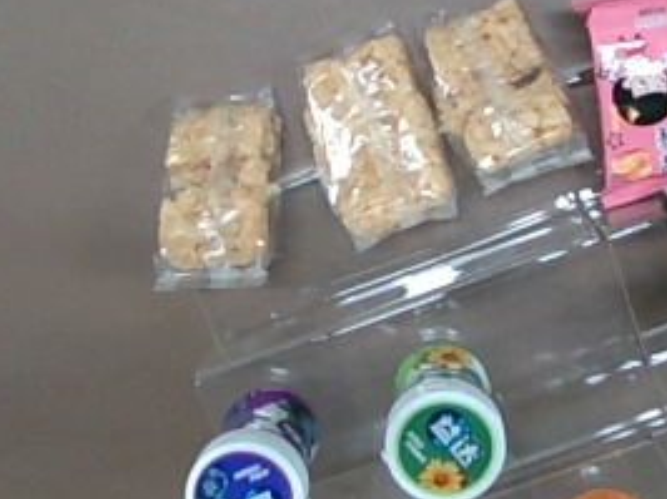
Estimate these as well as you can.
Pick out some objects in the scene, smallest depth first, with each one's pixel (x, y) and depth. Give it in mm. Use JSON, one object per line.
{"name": "wrapped oat cracker", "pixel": [379, 159], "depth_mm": 552}
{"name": "wrapped oat cracker", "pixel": [221, 159], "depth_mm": 558}

